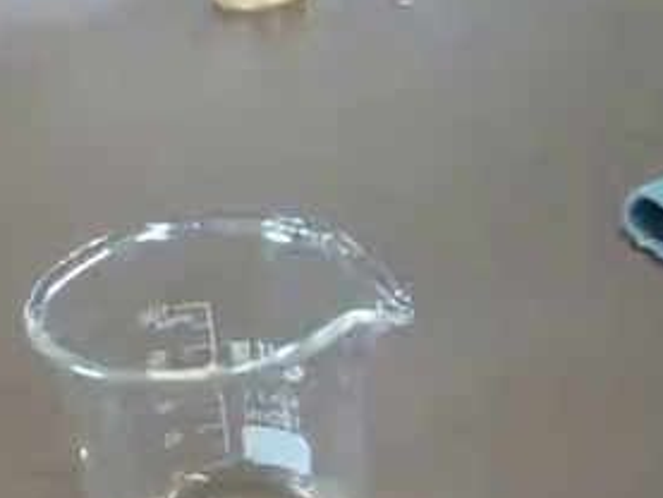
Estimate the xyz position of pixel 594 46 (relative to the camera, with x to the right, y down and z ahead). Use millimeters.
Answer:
(135, -106, 512)

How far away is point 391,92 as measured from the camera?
1.544ft

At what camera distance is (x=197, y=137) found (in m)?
0.43

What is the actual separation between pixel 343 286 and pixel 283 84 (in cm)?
33.5

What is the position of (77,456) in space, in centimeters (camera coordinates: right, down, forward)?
(-6.5, 5.3, 22.9)

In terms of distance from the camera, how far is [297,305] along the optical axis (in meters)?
0.18

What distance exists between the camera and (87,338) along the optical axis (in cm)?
17.4

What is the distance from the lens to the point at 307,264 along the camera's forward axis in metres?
0.18

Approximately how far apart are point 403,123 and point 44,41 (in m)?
0.32

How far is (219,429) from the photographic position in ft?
0.62

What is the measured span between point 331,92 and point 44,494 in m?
0.30

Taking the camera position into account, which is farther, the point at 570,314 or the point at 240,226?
the point at 570,314

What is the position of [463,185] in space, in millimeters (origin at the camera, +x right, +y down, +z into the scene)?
(48, -24, 364)

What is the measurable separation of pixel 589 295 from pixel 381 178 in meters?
0.11

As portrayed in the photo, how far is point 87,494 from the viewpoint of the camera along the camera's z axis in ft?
0.68

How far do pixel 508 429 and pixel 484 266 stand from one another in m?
0.08

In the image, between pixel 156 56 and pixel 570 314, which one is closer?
pixel 570 314

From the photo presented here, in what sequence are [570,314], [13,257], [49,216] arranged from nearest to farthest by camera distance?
[570,314]
[13,257]
[49,216]

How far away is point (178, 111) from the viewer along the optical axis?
1.539 ft

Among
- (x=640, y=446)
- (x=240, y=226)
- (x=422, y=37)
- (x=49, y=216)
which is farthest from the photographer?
(x=422, y=37)

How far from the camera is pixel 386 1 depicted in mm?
644

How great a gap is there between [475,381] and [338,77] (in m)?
0.28
